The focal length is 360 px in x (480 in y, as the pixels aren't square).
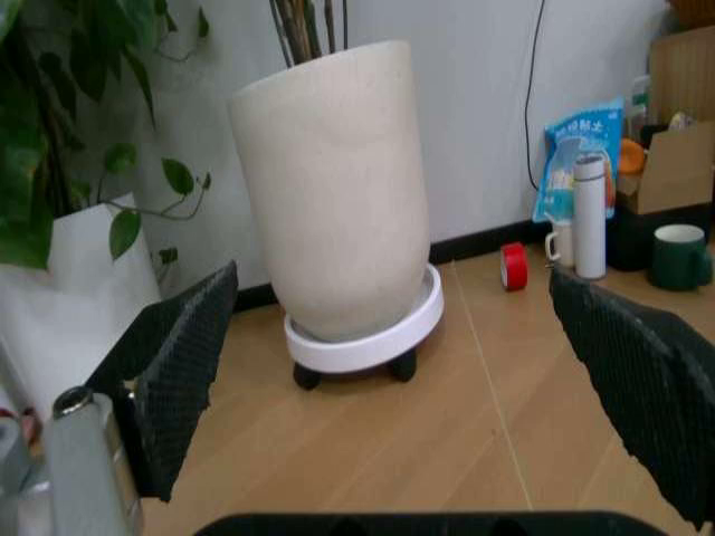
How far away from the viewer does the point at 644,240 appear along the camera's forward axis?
0.871 metres

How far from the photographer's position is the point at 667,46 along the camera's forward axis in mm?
940

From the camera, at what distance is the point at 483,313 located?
0.930 meters

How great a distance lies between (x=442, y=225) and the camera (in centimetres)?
121.6

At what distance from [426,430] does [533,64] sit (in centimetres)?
88.4

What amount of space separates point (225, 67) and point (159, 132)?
29.7 cm

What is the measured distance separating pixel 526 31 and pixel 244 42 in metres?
0.858

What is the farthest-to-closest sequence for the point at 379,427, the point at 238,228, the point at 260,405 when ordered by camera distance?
1. the point at 238,228
2. the point at 260,405
3. the point at 379,427

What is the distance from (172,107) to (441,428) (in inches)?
44.85

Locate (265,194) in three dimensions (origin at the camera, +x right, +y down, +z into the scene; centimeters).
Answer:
(-17.6, -11.5, 71.3)

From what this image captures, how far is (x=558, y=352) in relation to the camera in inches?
29.25

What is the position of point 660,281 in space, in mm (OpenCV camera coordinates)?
(694, 15, 811)

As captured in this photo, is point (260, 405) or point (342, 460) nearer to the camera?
point (342, 460)

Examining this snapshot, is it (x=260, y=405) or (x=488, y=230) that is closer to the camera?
(x=260, y=405)

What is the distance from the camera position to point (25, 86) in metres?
0.709

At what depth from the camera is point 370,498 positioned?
58.4 centimetres

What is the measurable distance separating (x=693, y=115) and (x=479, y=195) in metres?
0.526

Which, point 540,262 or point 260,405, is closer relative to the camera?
point 260,405

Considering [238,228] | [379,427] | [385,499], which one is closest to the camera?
[385,499]

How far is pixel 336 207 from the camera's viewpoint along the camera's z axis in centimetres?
66.7

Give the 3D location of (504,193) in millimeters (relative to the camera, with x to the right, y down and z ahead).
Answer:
(483, -191, 1165)

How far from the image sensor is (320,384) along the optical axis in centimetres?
86.6

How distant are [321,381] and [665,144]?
35.38 inches
